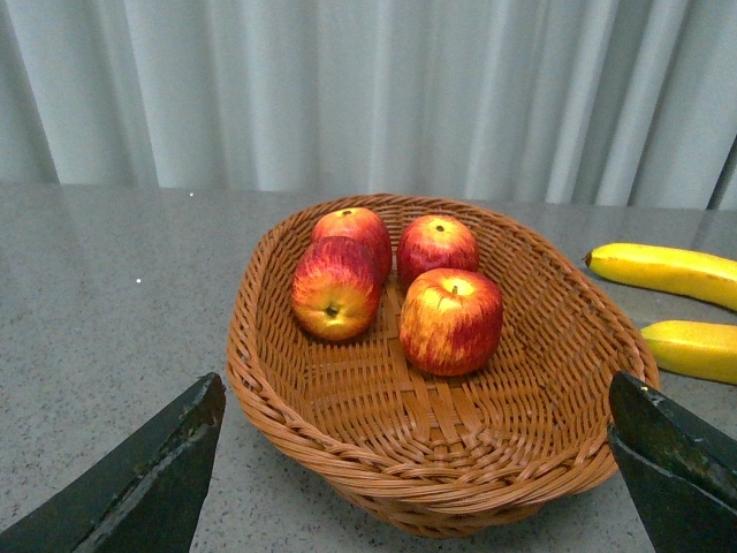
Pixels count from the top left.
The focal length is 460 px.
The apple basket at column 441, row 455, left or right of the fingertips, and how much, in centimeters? right: 3.2 cm
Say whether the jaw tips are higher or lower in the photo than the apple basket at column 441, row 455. higher
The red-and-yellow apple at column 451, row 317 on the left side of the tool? no
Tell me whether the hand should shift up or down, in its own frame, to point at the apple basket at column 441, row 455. down
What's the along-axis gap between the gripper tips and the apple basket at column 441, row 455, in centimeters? 9.6 cm
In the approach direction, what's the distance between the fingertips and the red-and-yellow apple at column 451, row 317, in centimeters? 15.3 cm
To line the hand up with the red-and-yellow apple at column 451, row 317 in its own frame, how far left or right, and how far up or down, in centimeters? right: 4.2 cm; down: 8.7 cm
